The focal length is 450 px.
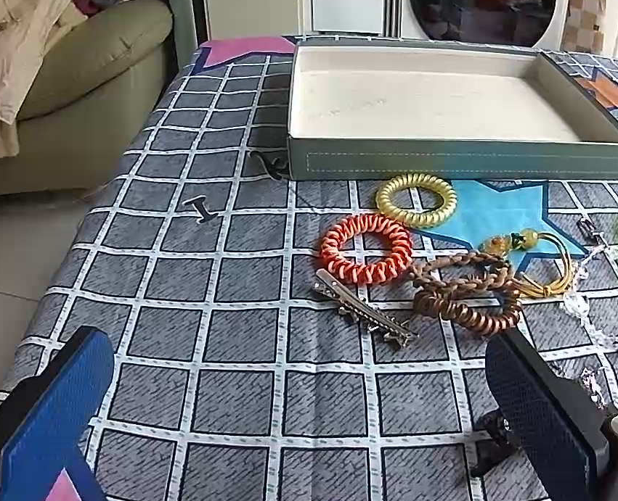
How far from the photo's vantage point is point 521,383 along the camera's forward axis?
0.089m

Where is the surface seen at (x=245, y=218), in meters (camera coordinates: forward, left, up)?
(0.297, 0.043, 0.021)

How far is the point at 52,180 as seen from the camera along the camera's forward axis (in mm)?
1035

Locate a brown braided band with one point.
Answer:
[468,295]

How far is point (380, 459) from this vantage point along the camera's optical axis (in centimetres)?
17.9

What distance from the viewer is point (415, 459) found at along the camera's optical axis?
177 millimetres

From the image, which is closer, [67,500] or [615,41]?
[67,500]

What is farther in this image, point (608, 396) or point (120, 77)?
point (120, 77)

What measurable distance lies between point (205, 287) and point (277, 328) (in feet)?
0.176

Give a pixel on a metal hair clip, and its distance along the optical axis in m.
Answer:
(362, 310), 0.231 m

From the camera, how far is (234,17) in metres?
1.073

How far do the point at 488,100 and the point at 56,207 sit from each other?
47.15 inches

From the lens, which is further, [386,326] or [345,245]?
[345,245]

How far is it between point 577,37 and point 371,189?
1.471 m

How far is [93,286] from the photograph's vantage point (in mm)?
254

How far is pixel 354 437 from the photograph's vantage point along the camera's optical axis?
0.187 metres

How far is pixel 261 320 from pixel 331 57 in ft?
1.097

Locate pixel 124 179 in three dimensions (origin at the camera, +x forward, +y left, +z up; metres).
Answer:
(0.330, 0.146, 0.054)

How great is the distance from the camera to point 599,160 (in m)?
0.303
